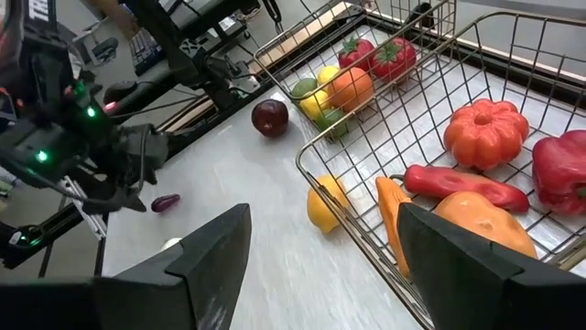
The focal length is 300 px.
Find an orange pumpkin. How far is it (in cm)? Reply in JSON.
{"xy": [484, 133], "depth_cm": 31.3}
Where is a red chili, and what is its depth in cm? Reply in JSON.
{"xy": [459, 186], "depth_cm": 32.0}
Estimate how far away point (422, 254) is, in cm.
8.8
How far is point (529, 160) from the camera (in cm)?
33.3
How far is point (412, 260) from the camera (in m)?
0.09
